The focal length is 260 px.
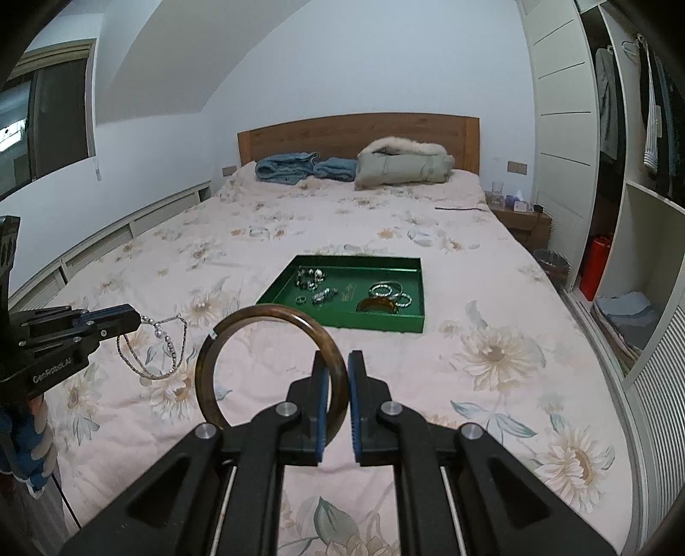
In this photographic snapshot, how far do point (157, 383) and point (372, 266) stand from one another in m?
0.51

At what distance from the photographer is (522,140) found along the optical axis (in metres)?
1.31

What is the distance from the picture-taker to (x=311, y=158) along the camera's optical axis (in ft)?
4.97

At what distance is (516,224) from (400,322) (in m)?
1.40

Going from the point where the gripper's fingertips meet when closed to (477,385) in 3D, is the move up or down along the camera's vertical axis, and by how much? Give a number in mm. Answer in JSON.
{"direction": "down", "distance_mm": 95}

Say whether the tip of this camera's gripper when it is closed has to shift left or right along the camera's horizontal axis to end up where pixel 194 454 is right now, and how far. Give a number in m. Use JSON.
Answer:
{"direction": "left", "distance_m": 0.037}

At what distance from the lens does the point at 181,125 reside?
5.390 ft

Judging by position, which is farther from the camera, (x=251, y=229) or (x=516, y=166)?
(x=516, y=166)

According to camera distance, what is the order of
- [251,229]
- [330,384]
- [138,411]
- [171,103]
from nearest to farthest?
[330,384]
[138,411]
[251,229]
[171,103]

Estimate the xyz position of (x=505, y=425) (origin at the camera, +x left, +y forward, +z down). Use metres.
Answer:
(-0.201, 0.239, 0.166)

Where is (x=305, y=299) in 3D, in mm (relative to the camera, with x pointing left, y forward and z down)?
(67, 519, 23)

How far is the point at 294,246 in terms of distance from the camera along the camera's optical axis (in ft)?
2.49

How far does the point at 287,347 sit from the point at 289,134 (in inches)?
73.05

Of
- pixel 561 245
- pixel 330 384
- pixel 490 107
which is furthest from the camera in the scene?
pixel 490 107

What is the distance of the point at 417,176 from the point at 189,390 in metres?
1.33

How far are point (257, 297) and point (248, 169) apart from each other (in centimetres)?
152.6

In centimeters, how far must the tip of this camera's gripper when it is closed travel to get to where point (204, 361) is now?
6.8

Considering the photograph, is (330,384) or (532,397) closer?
(330,384)

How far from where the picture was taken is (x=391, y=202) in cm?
113.6

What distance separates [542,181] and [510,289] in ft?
5.04

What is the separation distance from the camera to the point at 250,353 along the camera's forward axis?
401mm

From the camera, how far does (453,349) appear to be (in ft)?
1.19

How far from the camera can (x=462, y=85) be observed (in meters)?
1.24

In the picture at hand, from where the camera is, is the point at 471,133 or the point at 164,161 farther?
the point at 164,161

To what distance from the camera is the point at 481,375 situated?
31.3cm

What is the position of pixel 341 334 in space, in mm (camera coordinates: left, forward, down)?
(-4, 426, 76)

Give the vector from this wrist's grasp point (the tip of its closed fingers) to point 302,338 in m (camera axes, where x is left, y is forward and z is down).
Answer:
(0.061, 0.293, 0.047)
